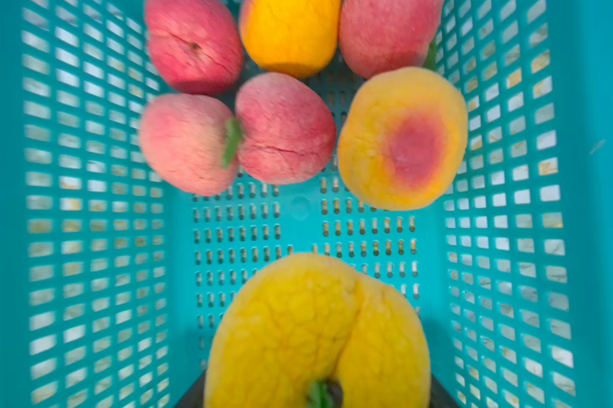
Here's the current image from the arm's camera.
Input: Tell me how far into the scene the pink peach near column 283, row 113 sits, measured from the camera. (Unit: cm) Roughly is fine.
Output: I'd estimate 15 centimetres.
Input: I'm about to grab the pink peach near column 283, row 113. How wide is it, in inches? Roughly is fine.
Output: I'd estimate 2 inches.
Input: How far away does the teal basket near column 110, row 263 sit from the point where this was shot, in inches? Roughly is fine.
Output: Depth: 6 inches.
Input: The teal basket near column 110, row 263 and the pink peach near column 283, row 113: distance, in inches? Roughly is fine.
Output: Somewhere around 5 inches.
